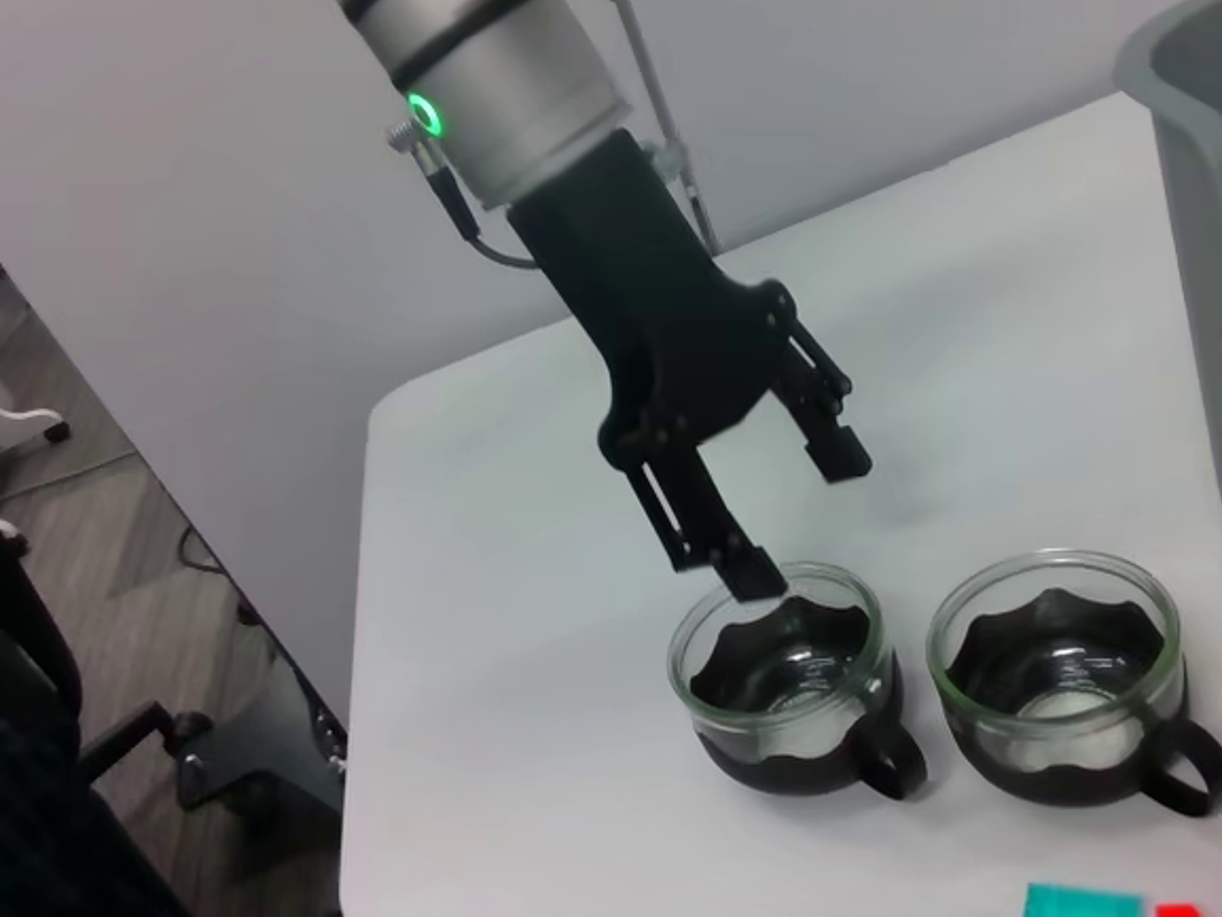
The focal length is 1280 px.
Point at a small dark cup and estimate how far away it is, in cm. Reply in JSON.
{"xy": [1055, 663], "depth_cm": 42.5}
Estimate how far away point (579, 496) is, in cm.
62.0
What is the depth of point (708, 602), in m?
0.47
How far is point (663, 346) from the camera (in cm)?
37.7
